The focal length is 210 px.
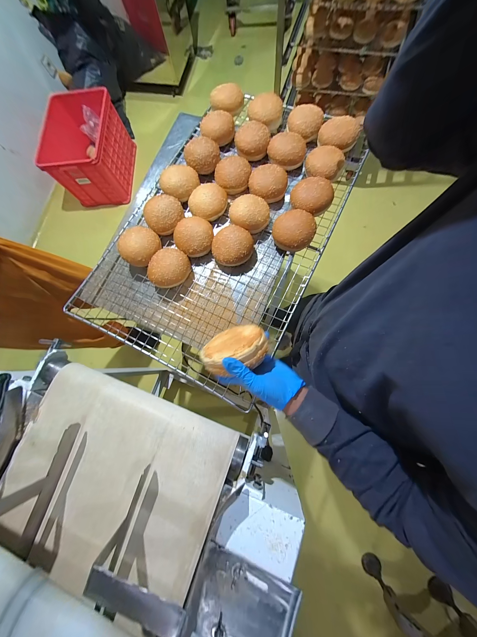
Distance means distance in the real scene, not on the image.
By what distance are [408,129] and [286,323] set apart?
0.361 metres

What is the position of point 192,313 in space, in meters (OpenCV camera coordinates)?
(-0.120, -0.012, 0.550)

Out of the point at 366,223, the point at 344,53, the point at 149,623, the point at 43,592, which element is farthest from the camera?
the point at 366,223

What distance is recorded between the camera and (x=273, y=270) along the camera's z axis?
1.823 ft

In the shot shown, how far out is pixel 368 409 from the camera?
0.934 feet

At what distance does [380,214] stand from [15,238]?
9.278 ft

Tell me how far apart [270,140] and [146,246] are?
0.467 m

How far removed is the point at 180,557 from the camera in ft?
1.090

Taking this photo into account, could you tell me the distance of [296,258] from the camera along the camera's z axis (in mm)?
548

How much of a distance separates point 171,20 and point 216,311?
2.624 meters

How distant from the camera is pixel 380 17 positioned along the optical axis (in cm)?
86.4

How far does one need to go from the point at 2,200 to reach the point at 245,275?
213.5cm

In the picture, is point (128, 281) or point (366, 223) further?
point (366, 223)

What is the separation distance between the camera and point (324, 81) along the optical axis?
1113 millimetres

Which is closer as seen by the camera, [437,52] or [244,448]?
[437,52]

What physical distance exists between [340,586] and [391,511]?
145.6 cm

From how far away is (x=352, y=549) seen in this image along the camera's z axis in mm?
1148

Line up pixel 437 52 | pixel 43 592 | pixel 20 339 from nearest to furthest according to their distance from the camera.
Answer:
pixel 437 52 → pixel 43 592 → pixel 20 339

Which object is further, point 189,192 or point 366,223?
point 366,223

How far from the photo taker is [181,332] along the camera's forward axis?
1.792 ft

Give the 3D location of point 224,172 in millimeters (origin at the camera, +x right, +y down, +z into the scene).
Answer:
(-38, -395, 575)

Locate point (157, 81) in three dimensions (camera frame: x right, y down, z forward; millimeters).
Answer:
(-710, -2073, 1853)

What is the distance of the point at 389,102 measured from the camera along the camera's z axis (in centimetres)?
20.5
